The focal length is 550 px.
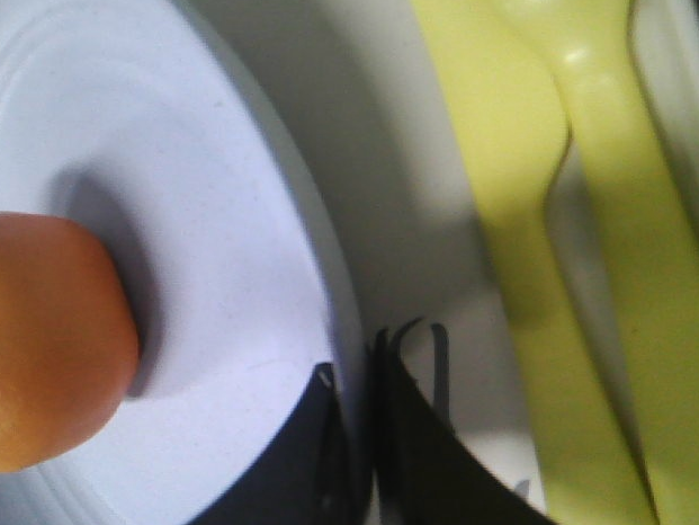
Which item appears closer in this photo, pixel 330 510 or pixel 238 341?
pixel 330 510

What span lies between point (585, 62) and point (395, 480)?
0.075 metres

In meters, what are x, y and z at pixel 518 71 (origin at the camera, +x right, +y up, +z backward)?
(0.031, 0.036, -0.103)

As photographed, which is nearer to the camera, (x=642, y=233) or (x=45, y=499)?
(x=642, y=233)

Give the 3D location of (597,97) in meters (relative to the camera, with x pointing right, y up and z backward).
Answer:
(0.043, 0.028, -0.096)

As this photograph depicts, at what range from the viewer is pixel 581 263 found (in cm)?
10.4

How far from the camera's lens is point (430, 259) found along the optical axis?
124mm

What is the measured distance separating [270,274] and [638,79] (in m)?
0.088

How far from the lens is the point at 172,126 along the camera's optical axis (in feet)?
0.467

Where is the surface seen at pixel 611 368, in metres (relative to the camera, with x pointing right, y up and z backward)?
(0.048, -0.020, -0.104)

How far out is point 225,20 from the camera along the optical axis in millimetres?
147

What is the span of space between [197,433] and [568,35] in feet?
0.460

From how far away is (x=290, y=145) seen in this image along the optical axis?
0.433 ft

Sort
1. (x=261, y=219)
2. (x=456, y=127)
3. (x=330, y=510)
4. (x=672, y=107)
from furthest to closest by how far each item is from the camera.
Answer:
(x=261, y=219), (x=456, y=127), (x=672, y=107), (x=330, y=510)

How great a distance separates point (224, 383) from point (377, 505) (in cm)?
7.9

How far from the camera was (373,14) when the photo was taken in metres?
0.122

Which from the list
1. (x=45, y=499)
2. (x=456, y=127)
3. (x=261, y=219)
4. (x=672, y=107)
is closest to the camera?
(x=672, y=107)

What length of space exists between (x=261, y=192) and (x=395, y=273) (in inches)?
1.47

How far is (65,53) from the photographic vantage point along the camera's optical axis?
0.511 feet

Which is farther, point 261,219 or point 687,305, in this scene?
point 261,219

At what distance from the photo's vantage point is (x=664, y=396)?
98 millimetres

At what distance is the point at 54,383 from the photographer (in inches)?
5.43
